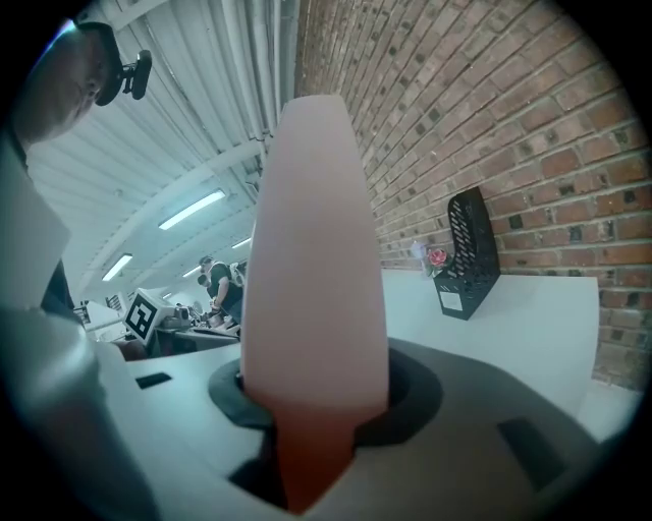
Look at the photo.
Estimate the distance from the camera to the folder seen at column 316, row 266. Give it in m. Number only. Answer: 0.07
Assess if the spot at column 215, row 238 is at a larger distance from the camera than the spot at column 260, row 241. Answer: Yes.
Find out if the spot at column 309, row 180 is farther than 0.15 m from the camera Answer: No.
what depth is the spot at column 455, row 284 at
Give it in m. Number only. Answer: 0.31
